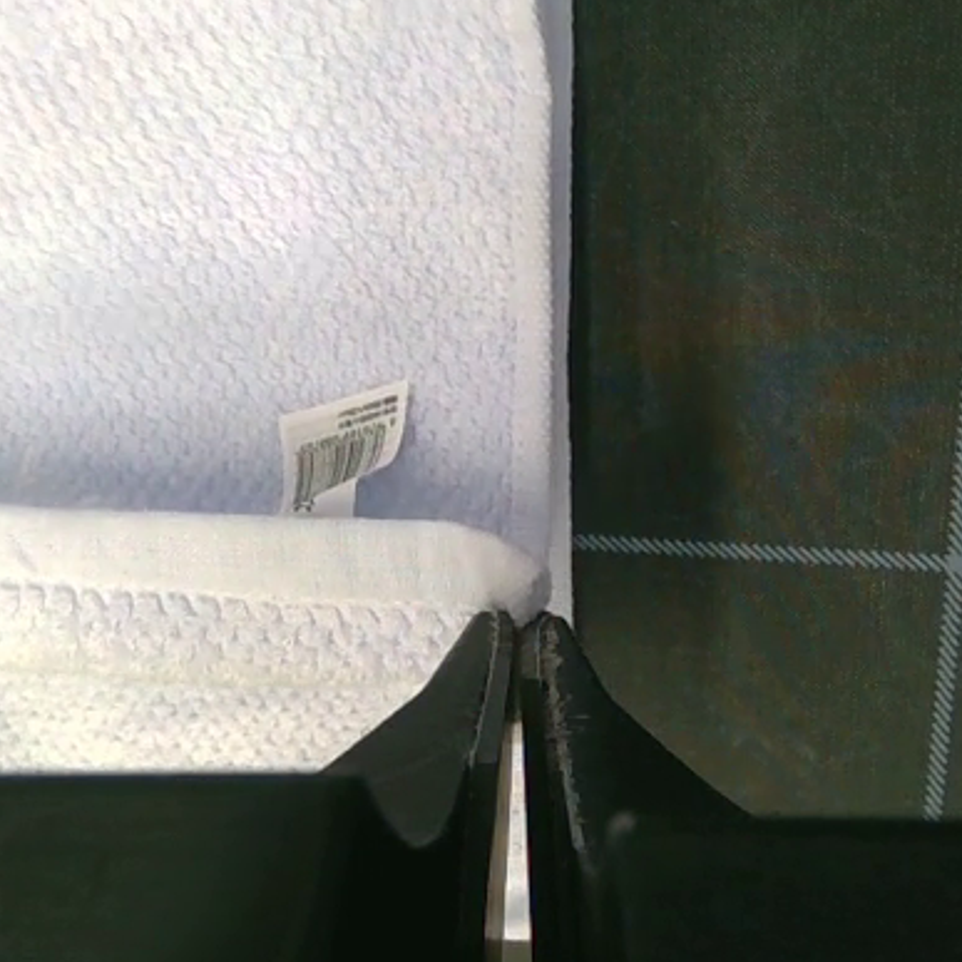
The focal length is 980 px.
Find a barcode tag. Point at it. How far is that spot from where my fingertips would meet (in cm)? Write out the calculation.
Where the fingertips would meet: pixel (517, 648), depth ≈ 14.9 cm
Barcode tag: pixel (341, 443), depth ≈ 18.3 cm
Forward = object depth - fingertip depth = 18.3 - 14.9 = 3.4 cm
Right of the fingertips ≈ -3.4 cm
Down from the fingertips ≈ -3.4 cm
Straight-line distance = √(forward² + right² + down²) = √(3.4² + (-3.4)² + (-3.4)²) = 5.9 cm
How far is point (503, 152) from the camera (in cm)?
16.5
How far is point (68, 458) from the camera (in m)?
0.196
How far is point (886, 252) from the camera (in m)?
0.161
